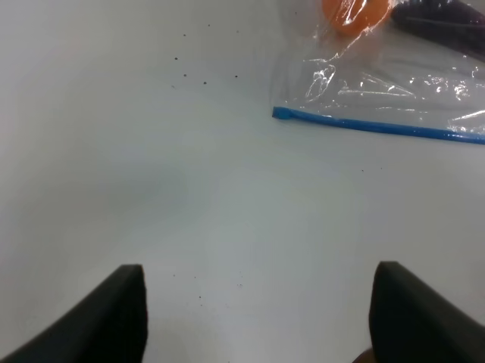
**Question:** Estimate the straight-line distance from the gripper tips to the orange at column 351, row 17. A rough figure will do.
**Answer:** It measures 446mm.

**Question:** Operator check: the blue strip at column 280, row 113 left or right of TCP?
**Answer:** That's right.

